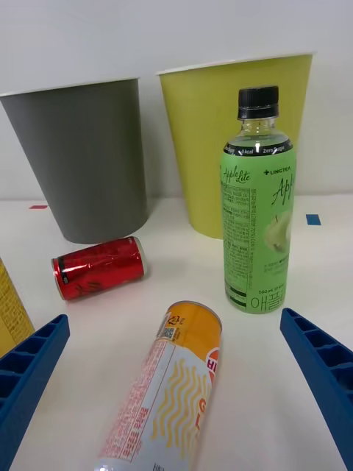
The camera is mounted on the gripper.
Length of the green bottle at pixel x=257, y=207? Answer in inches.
8.1

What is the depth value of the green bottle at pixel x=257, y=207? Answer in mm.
236

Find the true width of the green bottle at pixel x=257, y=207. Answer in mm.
60

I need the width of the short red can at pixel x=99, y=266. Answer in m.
0.055

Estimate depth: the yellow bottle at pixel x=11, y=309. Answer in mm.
213

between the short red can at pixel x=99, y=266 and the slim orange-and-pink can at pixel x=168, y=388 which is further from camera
short red can

